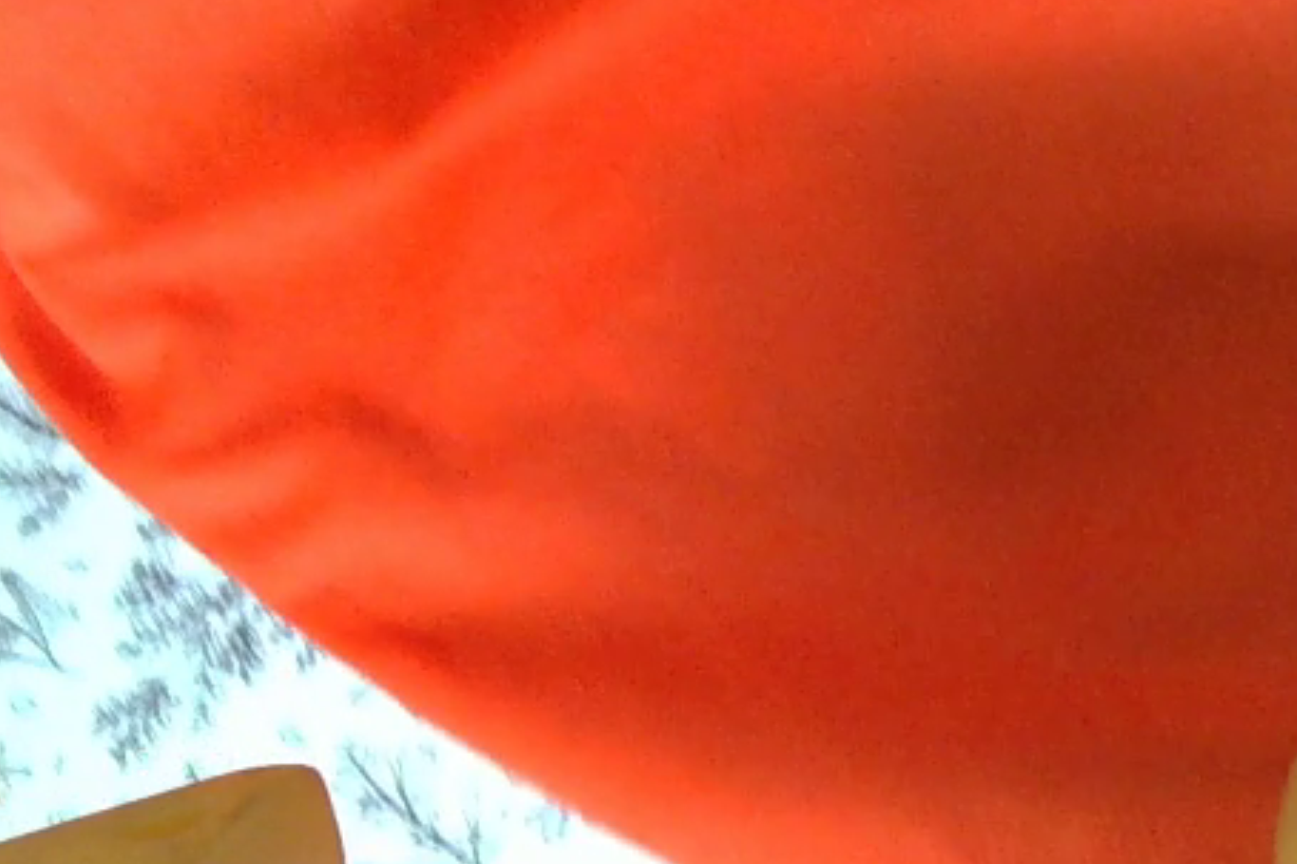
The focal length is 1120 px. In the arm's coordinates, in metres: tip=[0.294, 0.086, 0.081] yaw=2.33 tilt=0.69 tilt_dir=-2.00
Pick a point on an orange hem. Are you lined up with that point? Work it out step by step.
Orange hem: pixel (699, 862)
Going straight down, the gripper lands at: (944, 729)
Gap right in the image ≈ -0.038 m
Gap up in the image ≈ -0.019 m
Image right, in the arm's axes = (cos(yaw), sin(yaw)) = (cos(2.33), sin(2.33)) = (-0.688, 0.725)
Image up, in the arm's axes = (-sin(yaw), cos(yaw)) = (-0.725, -0.688)
Move = gap right × image right + gap up × image up = -0.038 × (-0.688, 0.725) + (-0.019) × (-0.725, -0.688) = (0.040, -0.014) m
Target = tip + move = (0.294, 0.086) + (0.040, -0.014) = (0.334, 0.072) m
Length of the move = √(0.040² + (-0.014)²) = 0.042 m
Lined up (within 0.02 m)? 0.042 ≥ 0.02, so no
